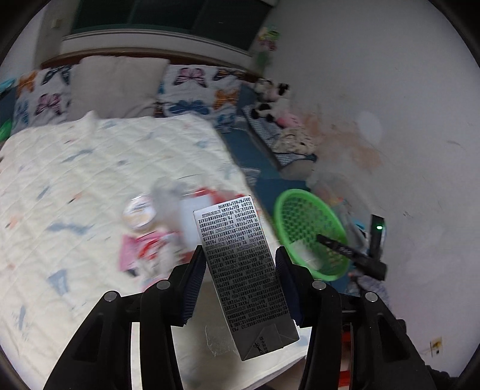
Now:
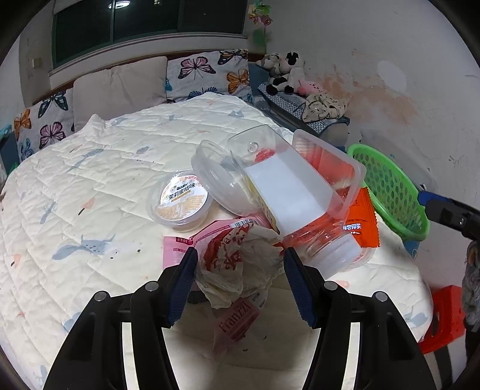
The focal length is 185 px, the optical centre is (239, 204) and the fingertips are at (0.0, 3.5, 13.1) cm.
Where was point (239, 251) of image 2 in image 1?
[156, 253]
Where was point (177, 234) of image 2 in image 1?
[132, 234]
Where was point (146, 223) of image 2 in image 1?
[115, 221]
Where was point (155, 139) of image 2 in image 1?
[133, 155]
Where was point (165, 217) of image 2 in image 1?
[126, 222]
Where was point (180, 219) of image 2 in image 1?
[135, 225]
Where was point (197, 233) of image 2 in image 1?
[142, 236]
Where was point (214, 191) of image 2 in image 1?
[159, 213]
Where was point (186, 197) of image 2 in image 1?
[141, 213]
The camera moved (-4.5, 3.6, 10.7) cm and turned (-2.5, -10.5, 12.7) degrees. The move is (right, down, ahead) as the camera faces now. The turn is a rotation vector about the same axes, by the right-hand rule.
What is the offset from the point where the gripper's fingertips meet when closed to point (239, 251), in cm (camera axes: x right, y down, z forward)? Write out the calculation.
Same point in image 1: (156, 253)
Lens distortion: too large to triangulate
Estimated depth: about 10.9 cm
Right of the camera = (x - centre x) * depth / focal length = (239 - 239) * 10.9 / 185 = 0.0 cm
Down from the camera = (y - centre y) * depth / focal length = (251 - 204) * 10.9 / 185 = 2.8 cm
From the fingertips = (right, down, depth) - fingertips = (0.0, 2.8, 10.9) - (0.0, 3.5, 13.1) = (0.0, -0.7, -2.2) cm
Would closing now pinch that exact spot? maybe
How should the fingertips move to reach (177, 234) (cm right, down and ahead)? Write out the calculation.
Same point in image 1: (132, 234)
Lens distortion: too large to triangulate
Estimated depth: about 17.9 cm
Right of the camera: about -6.3 cm
Down from the camera: about 3.1 cm
From the fingertips = (right, down, depth) - fingertips = (-6.3, 3.1, 17.9) - (0.0, 3.5, 13.1) = (-6.3, -0.4, 4.8) cm
Would closing now pinch that exact spot? no
